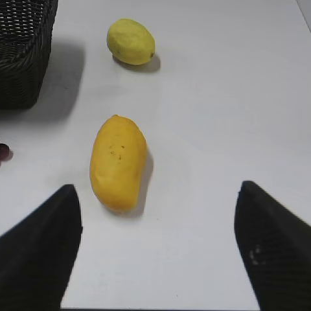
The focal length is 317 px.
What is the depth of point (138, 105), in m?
0.460
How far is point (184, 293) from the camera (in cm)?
31.2
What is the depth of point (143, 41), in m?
0.469
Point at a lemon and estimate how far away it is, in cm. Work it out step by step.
Location: (130, 41)
Endpoints: (112, 24), (148, 60)
Span in pixels = √((148 - 112)² + (60 - 24)²) = 51 px
True span ≈ 7.5 cm
Distance = focal length · true span / span in pixels = 317 · 7.5 / 51 = 46.6 cm
